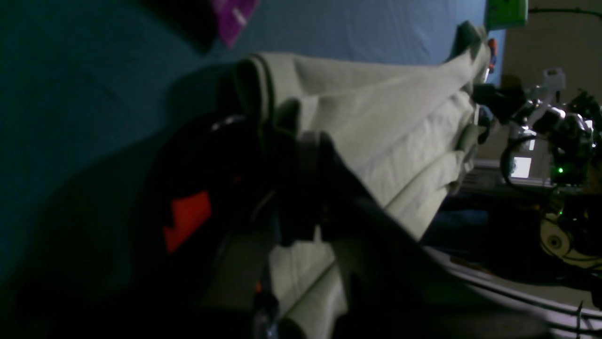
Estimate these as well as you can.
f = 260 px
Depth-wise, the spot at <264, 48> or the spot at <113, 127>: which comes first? the spot at <113, 127>
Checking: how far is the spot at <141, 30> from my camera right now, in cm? about 7.6 centimetres
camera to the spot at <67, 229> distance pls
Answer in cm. about 7.0 centimetres
